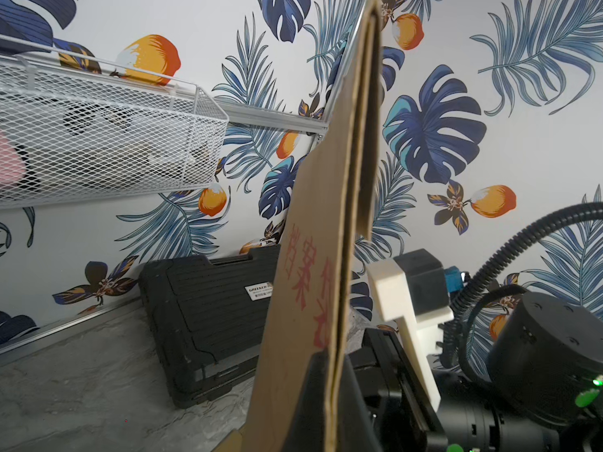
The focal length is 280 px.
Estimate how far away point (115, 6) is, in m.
0.345
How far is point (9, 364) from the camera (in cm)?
40.1
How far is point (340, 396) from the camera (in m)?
0.072
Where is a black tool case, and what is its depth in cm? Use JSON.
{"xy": [204, 299], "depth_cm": 53.9}
